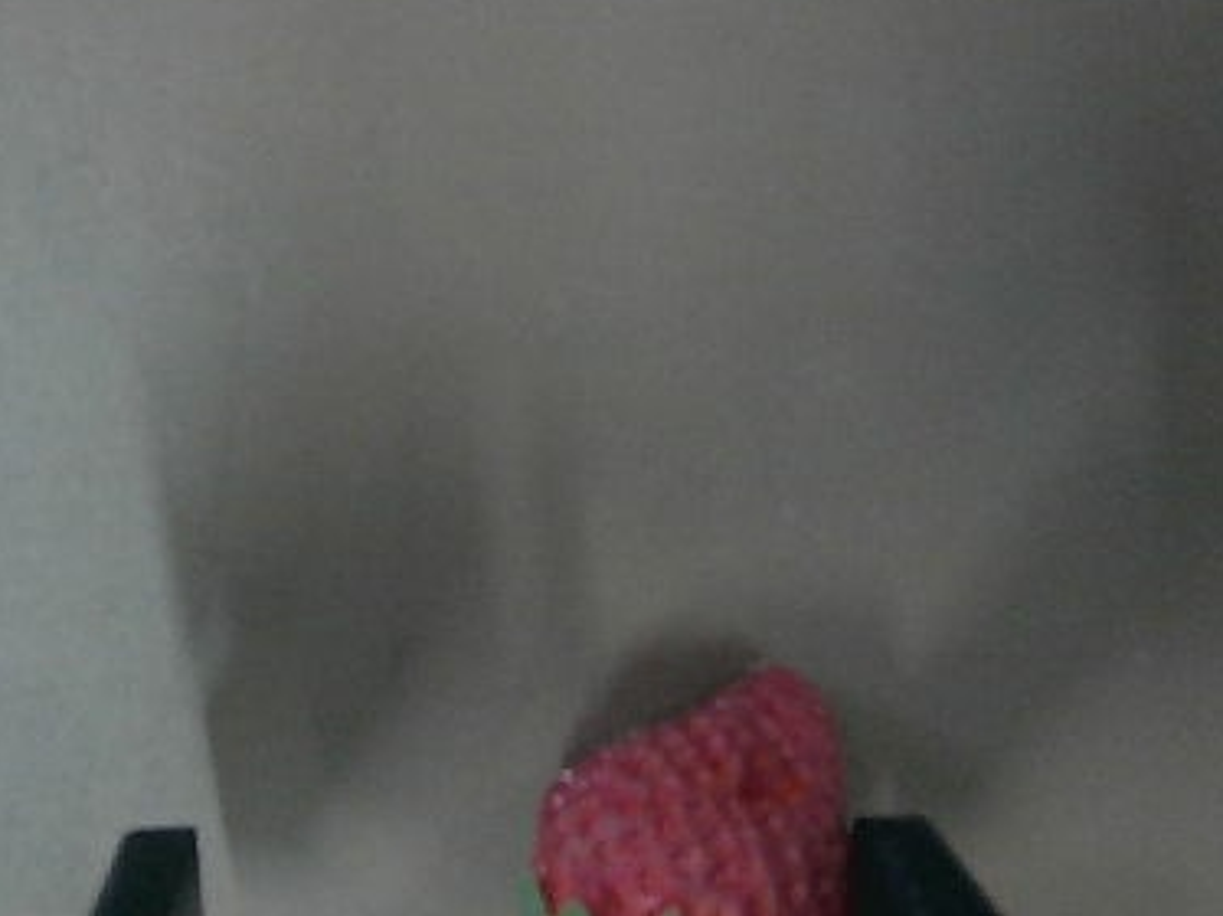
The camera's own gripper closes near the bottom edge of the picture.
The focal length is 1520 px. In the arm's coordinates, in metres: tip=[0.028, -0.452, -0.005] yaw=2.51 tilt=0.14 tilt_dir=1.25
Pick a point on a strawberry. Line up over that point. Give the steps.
Strawberry: pixel (688, 852)
Spot straight below the gripper: (522, 895)
Offset right in the picture ≈ 0.013 m
Offset up in the picture ≈ 0.018 m
Picture right, in the arm's axes = (cos(yaw), sin(yaw)) = (cos(2.51), sin(2.51)) = (-0.807, 0.590)
Picture up, in the arm's axes = (-sin(yaw), cos(yaw)) = (-0.590, -0.807)
Move = offset right * picture right + offset up * picture up = 0.013 * (-0.807, 0.590) + 0.018 * (-0.590, -0.807) = (-0.021, -0.007) m
New position = tip + move = (0.028, -0.452) + (-0.021, -0.007) = (0.007, -0.459) m
Length of the move = sqrt((-0.021)^2 + (-0.007)^2) = 0.022 m
Lined up already (within 0.02 m)? 0.022 >= 0.02, so no
